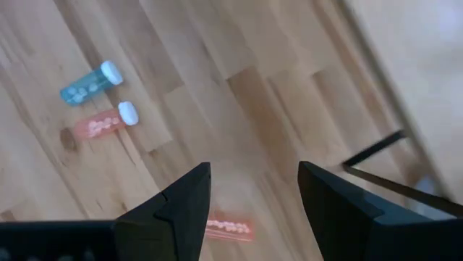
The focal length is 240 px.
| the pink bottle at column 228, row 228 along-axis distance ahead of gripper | 129 mm. |
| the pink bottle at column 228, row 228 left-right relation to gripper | Left. |
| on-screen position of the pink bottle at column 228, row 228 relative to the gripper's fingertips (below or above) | Below. |
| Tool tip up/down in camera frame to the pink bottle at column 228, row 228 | Down. |
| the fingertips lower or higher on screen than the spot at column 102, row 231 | Higher. |
